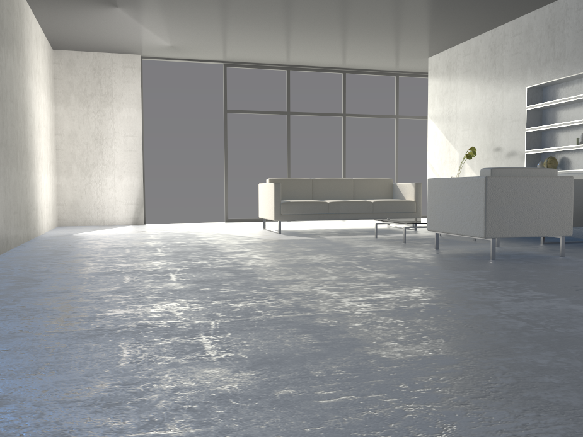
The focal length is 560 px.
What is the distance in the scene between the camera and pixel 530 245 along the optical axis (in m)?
4.97

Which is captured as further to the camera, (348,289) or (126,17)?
(126,17)

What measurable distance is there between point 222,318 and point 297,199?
4.96 meters

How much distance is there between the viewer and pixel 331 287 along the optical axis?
287 cm

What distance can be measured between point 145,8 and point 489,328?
17.8ft

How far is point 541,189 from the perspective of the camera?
4053mm

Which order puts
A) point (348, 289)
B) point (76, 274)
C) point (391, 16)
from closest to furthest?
1. point (348, 289)
2. point (76, 274)
3. point (391, 16)

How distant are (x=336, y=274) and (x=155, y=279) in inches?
41.2

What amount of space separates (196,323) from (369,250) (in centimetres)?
270

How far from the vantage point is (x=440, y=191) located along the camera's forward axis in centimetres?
449

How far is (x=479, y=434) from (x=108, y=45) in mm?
7671

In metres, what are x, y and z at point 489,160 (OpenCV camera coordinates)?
(2.51, -0.74, 7.14)

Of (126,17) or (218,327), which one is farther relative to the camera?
(126,17)

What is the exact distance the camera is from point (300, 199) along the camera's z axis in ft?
23.3

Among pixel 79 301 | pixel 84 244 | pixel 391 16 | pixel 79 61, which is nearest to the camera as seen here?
pixel 79 301

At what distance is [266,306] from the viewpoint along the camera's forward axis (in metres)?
2.41

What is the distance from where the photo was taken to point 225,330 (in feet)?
6.51

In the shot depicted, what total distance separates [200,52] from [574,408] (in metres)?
7.63

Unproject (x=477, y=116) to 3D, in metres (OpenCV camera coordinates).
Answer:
(2.43, -1.34, 7.37)

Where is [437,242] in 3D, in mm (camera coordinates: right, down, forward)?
(1228, 199, 4714)

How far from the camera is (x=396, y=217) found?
6.84 m

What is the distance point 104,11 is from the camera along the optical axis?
621 cm
